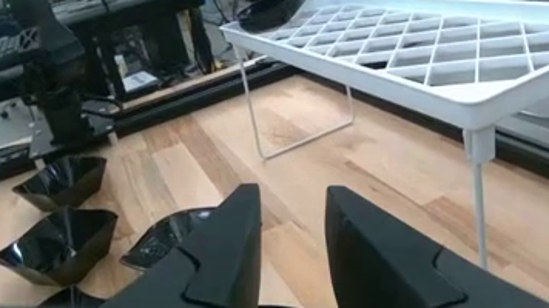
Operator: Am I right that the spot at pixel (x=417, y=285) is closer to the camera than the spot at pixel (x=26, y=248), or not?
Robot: yes
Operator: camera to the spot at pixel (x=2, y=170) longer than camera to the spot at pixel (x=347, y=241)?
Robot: yes
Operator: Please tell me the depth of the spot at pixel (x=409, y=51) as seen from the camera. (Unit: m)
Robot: 0.324 metres
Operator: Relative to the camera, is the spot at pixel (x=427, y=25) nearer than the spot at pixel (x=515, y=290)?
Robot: no
